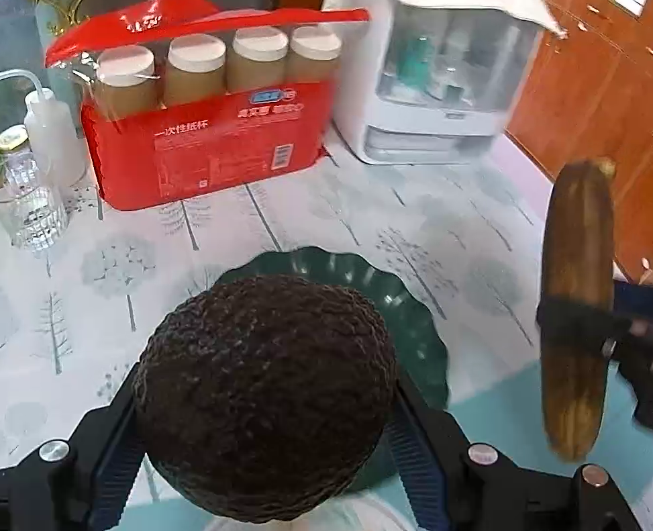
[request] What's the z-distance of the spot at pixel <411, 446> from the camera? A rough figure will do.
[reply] It's 9 centimetres away.
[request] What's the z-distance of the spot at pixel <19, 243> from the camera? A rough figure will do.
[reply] It's 37 centimetres away.
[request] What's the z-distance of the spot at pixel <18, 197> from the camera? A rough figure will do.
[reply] It's 34 centimetres away.
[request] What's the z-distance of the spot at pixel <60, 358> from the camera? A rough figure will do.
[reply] It's 32 centimetres away.
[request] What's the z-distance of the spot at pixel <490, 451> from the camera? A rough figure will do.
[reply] It's 8 centimetres away.
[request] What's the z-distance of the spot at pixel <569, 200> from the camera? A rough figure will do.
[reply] It's 16 centimetres away.
